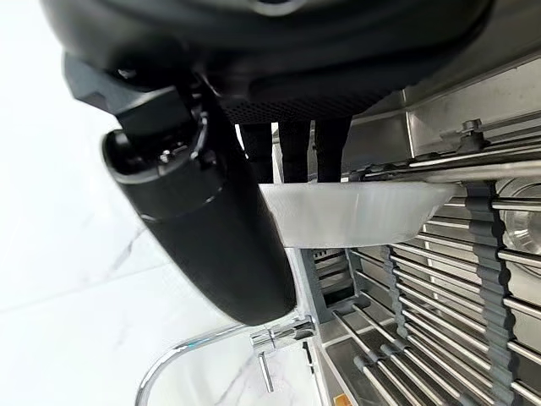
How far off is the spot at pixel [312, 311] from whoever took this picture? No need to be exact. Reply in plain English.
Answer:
Depth: 0.38m.
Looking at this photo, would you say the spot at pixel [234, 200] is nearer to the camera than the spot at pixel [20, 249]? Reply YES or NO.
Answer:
YES
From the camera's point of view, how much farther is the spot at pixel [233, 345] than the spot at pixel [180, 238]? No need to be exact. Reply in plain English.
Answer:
About 0.45m further away.
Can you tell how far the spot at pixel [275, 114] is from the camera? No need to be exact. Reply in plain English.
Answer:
The spot at pixel [275, 114] sits about 0.08m away.
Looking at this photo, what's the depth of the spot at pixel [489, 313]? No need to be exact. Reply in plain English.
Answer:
Approximately 0.18m.
